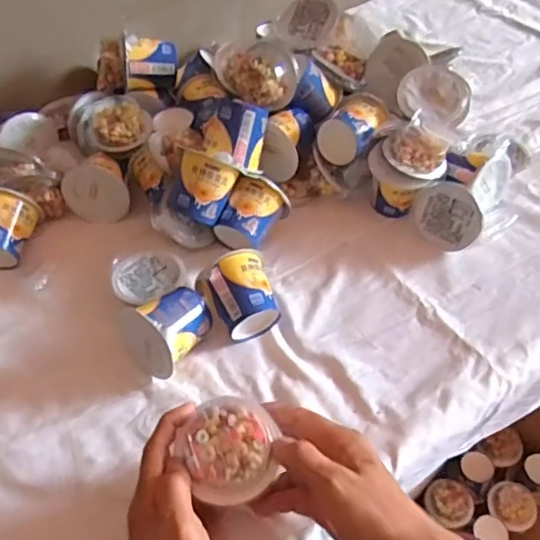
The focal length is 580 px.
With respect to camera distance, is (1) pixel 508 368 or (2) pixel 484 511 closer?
(1) pixel 508 368

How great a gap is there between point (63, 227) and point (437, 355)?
40.1cm

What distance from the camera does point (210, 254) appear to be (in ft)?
1.933

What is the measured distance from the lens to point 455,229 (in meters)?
0.588

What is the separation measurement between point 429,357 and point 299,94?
31.2cm

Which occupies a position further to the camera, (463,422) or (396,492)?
(463,422)

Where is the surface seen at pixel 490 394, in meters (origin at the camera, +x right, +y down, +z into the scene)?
(0.188, 0.107, 0.489)

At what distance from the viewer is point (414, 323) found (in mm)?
536

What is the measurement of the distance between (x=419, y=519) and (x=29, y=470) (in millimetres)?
297

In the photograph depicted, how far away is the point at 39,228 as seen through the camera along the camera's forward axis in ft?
2.037

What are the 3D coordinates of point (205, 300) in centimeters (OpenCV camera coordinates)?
(-5.9, 2.8, 52.9)

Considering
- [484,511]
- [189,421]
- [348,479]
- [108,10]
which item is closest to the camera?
[348,479]

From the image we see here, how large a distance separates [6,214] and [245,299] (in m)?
0.263

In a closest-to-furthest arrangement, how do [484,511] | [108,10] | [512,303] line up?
[512,303]
[108,10]
[484,511]

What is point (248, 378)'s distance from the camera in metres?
0.501

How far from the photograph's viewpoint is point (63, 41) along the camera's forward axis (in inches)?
28.78

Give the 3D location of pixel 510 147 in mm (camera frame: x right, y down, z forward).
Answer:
(279, -141, 675)

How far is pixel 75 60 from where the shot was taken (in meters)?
0.746

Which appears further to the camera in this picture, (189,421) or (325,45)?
(325,45)

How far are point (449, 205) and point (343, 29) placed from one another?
26.9 cm

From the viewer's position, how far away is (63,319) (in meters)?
0.553

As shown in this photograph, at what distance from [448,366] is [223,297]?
20.4cm

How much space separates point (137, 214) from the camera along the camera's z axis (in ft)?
2.104
